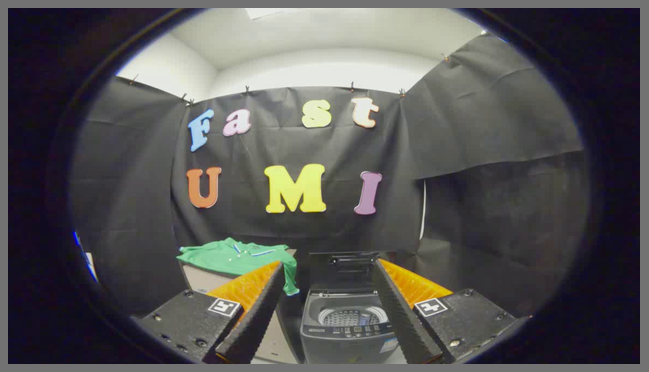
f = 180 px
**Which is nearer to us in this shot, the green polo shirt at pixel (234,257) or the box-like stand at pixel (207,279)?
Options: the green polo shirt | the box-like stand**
the box-like stand

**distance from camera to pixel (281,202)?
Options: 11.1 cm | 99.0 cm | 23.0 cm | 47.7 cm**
99.0 cm

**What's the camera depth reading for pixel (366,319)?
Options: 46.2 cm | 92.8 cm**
46.2 cm

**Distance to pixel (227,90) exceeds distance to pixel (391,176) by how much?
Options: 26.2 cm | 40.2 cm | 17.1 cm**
17.1 cm

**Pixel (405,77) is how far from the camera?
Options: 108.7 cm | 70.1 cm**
108.7 cm

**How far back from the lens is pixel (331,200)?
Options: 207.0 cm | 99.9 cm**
99.9 cm

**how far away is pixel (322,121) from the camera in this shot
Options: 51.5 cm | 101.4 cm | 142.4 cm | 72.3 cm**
101.4 cm

